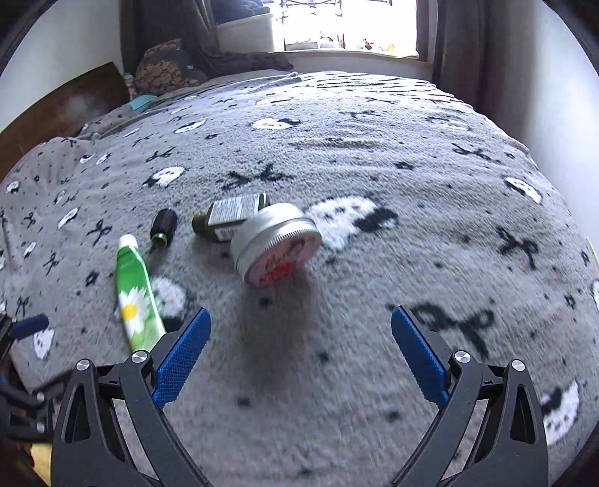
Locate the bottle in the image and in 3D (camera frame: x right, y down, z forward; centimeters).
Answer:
(230, 217), at (-6.5, -2.7, 21.1)

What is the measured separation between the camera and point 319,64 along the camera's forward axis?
1.124 metres

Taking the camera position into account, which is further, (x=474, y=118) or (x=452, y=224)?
(x=474, y=118)

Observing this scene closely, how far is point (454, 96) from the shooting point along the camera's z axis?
0.968 meters

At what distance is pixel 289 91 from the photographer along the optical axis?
58.8 centimetres

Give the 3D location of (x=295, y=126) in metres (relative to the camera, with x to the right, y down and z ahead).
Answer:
(-0.005, -0.225, 0.393)

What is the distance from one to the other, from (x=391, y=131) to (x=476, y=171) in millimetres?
169

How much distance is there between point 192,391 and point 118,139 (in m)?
0.968

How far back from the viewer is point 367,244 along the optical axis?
0.204m

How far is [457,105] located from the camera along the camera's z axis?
1.649 feet

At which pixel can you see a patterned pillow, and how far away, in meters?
[164, 71], 1.007 meters

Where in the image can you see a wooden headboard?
[63, 109]

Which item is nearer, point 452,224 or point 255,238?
point 255,238

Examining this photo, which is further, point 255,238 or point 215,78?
point 215,78

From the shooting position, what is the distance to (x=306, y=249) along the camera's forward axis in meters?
0.175

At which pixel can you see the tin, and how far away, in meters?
(275,244), 0.144 meters

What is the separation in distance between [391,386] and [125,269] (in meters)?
0.267

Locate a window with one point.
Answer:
(347, 26)

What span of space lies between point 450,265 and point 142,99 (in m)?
1.595

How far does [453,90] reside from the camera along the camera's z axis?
94.5 cm

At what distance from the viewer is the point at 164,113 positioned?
2.334 feet

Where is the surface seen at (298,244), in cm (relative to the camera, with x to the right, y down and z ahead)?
(0.0, -0.2, 16.2)
